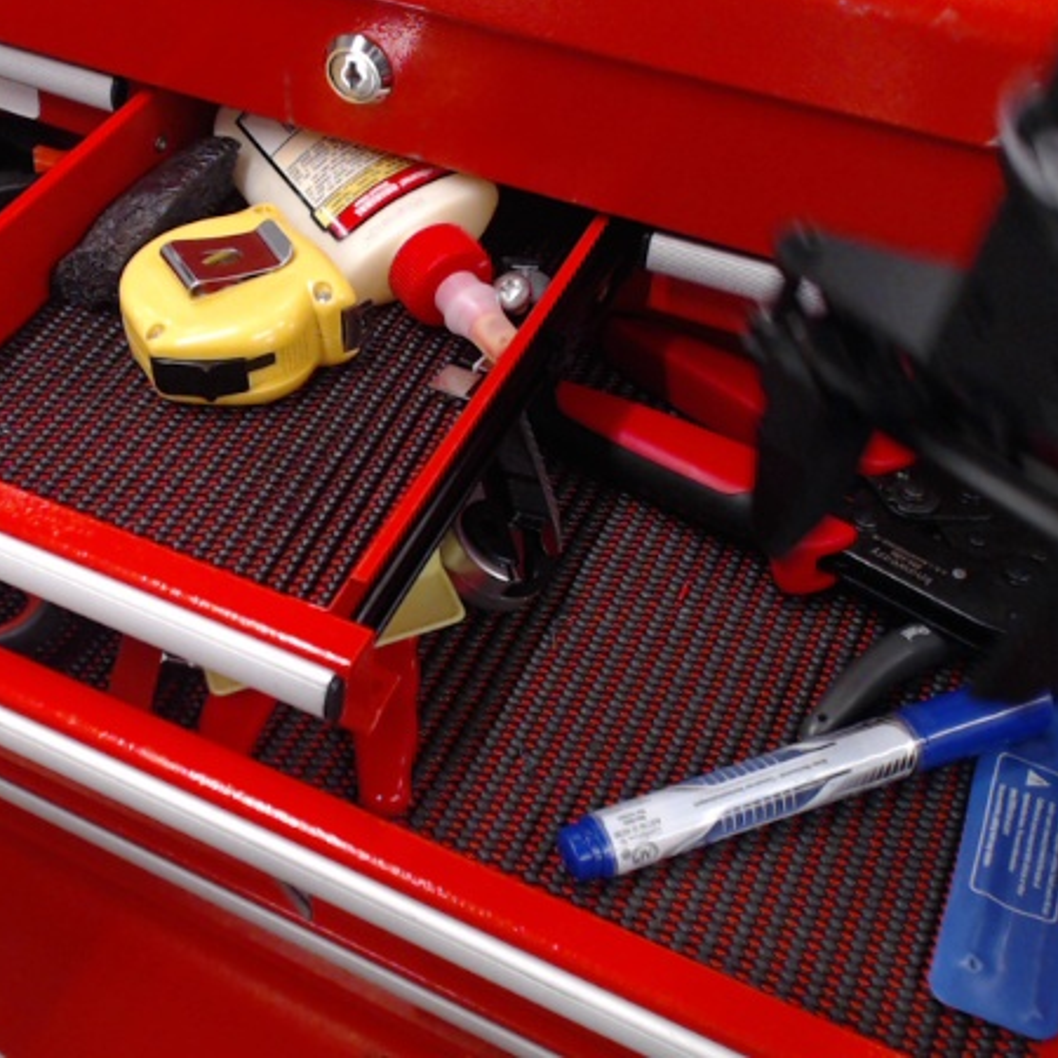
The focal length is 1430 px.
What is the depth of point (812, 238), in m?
0.271
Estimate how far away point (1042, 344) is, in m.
0.234
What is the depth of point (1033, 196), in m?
0.214
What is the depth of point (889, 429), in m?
0.275
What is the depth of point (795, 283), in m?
0.276
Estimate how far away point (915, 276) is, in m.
0.265
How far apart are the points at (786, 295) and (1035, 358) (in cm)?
5.4
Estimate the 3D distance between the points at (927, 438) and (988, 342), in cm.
3.2
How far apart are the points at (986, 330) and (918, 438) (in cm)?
3.5
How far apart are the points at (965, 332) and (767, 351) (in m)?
0.048
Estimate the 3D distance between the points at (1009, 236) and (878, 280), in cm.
3.6
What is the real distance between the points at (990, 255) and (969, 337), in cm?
1.6
